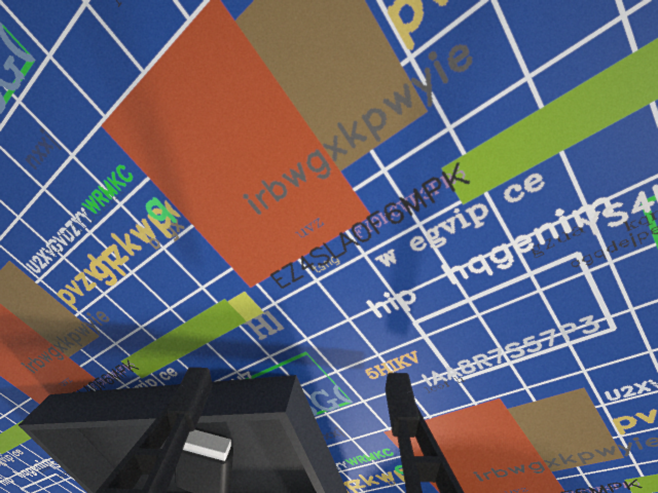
the tray at (226, 401) vs the plug at (205, 463) farther ... The plug
deeper of the surface at (360, 472) and the surface at (65, 140) ... The surface at (360, 472)
the surface at (363, 471) distance to camera ... 16.3 cm
range to the surface at (41, 364) ... 16.1 cm
depth offset the surface at (9, 210) relative to the surface at (510, 60) ... 4.3 cm
distance camera to the surface at (178, 341) ... 13.8 cm
3D distance between the plug at (205, 463) and the tray at (226, 401) ... 4.9 cm
